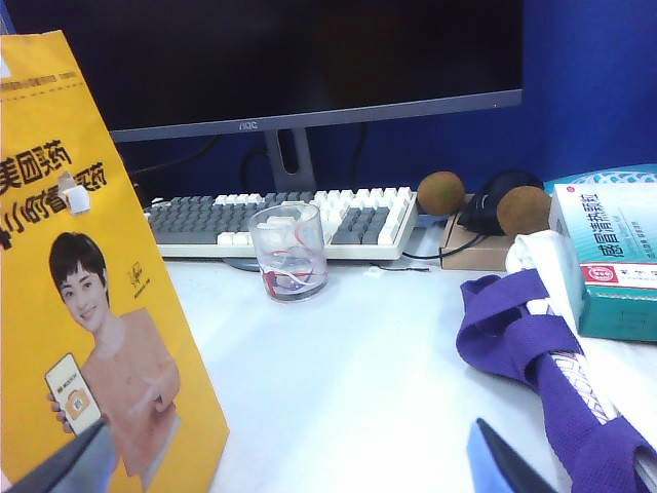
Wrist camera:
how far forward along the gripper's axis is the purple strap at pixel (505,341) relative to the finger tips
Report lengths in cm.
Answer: 19.2cm
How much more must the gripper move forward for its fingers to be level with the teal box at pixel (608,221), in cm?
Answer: 24.2cm
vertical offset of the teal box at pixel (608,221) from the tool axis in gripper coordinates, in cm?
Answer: Down by 8.2cm
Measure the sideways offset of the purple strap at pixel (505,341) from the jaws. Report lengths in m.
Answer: Right by 0.128m
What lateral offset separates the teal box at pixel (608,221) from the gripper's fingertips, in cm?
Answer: Right by 20.3cm
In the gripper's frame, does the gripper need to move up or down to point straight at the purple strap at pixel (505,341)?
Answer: Down
